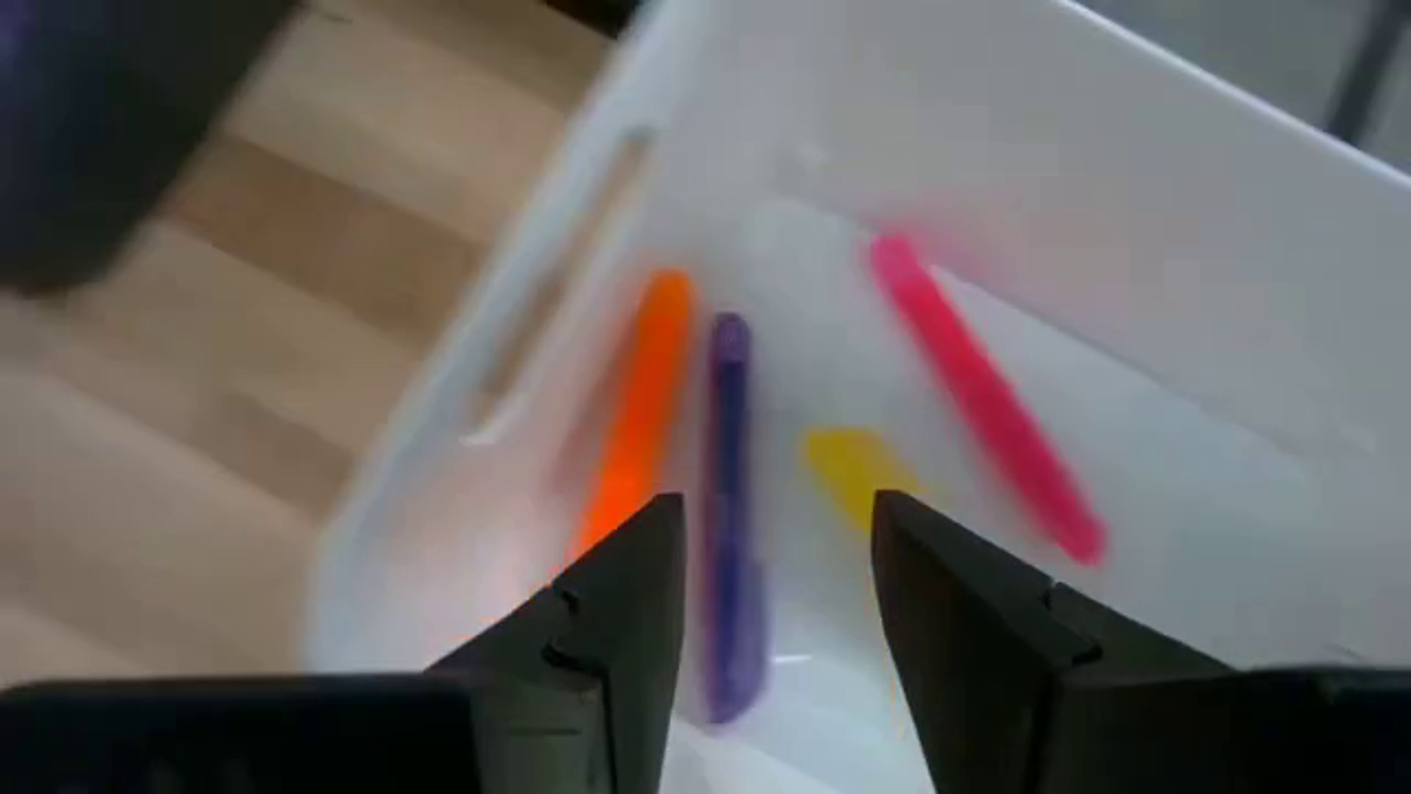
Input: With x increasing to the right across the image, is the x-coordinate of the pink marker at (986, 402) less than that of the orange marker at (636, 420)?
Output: No
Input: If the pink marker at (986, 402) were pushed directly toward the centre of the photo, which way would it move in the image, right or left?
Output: Left
